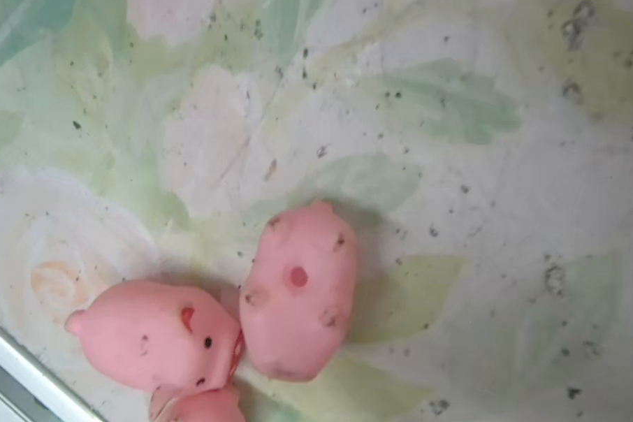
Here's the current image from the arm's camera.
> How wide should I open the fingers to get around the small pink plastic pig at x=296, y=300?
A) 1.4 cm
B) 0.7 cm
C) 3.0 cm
C) 3.0 cm
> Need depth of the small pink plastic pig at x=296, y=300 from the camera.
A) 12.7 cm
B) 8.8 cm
A) 12.7 cm
